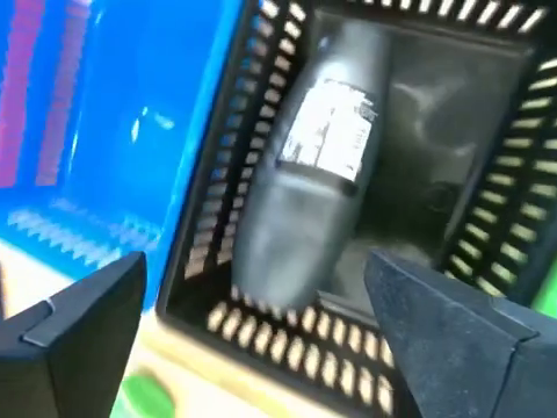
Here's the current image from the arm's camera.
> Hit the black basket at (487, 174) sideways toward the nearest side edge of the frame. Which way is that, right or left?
right
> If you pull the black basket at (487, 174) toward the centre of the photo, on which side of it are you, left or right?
left
